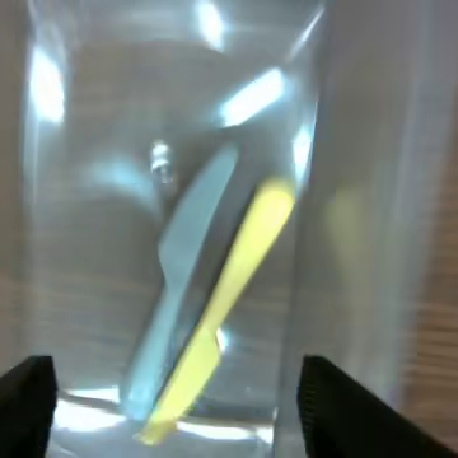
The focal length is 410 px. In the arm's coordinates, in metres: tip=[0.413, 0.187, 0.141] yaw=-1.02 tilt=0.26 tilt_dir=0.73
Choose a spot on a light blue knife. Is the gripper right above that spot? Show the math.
Light blue knife: pixel (180, 261)
Where the gripper would land: (182, 244)
Error right in the picture ≈ -0.001 m
Error up in the picture ≈ -0.010 m
Picture right, in the arm's axes = (cos(yaw), sin(yaw)) = (cos(-1.02), sin(-1.02)) = (0.523, -0.852)
Picture up, in the arm's axes = (-sin(yaw), cos(yaw)) = (0.852, 0.523)
Move = error right × picture right + error up × picture up = -0.001 × (0.523, -0.852) + (-0.010) × (0.852, 0.523) = (-0.009, -0.004) m
New position = tip + move = (0.413, 0.187) + (-0.009, -0.004) = (0.404, 0.183) m
Length of the move = √((-0.009)² + (-0.004)²) = 0.010 m
Lined up (within 0.02 m)? 0.010 < 0.02, so yes
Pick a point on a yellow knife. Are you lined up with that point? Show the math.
Yellow knife: pixel (233, 286)
Where the gripper would land: (182, 244)
Error right in the picture ≈ 0.029 m
Error up in the picture ≈ -0.025 m
Picture right, in the arm's axes = (cos(yaw), sin(yaw)) = (cos(-1.02), sin(-1.02)) = (0.523, -0.852)
Picture up, in the arm's axes = (-sin(yaw), cos(yaw)) = (0.852, 0.523)
Move = error right × picture right + error up × picture up = 0.029 × (0.523, -0.852) + (-0.025) × (0.852, 0.523) = (-0.006, -0.038) m
New position = tip + move = (0.413, 0.187) + (-0.006, -0.038) = (0.407, 0.149) m
Length of the move = √((-0.006)² + (-0.038)²) = 0.038 m
Lined up (within 0.02 m)? 0.038 ≥ 0.02, so no
